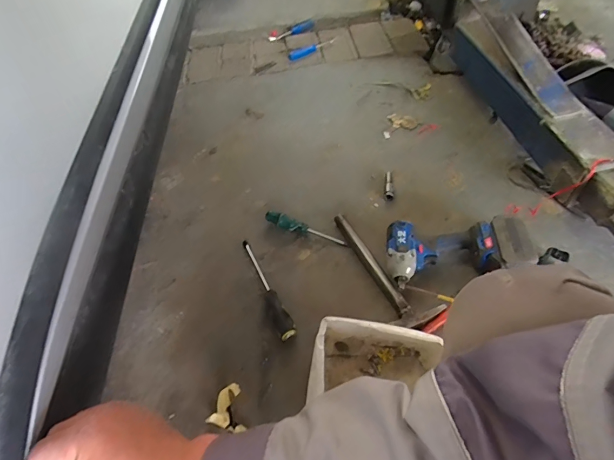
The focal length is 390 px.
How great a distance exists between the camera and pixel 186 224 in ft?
2.975

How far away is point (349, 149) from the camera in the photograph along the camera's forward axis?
3.262ft

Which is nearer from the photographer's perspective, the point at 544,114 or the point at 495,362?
the point at 495,362

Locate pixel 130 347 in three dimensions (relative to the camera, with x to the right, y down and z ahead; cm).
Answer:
(-32.3, 21.6, 71.8)

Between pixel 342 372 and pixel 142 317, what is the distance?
0.401 metres

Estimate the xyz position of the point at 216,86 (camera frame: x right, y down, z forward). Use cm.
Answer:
(-28.5, -45.1, 123.3)

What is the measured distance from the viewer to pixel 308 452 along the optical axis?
27.7cm

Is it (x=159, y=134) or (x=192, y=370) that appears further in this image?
(x=192, y=370)

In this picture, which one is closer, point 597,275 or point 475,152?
point 597,275

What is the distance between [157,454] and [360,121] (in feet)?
3.059

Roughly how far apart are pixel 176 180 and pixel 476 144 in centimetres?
74.2

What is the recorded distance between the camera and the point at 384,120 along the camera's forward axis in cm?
105.0

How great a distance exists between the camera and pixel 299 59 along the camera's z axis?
1279 millimetres

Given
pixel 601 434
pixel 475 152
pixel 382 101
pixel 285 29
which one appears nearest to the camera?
pixel 601 434

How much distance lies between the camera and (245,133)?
1079 mm

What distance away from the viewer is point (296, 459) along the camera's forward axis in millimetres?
275

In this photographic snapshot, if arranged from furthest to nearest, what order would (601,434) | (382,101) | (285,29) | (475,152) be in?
(285,29) > (382,101) > (475,152) > (601,434)

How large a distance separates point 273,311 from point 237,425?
7.71 inches

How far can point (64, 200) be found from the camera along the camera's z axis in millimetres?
382

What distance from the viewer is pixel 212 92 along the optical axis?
47.83 inches

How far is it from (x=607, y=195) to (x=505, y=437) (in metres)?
0.619

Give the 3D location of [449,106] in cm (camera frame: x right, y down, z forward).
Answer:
(36.5, -31.7, 100.6)

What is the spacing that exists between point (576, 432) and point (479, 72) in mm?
986
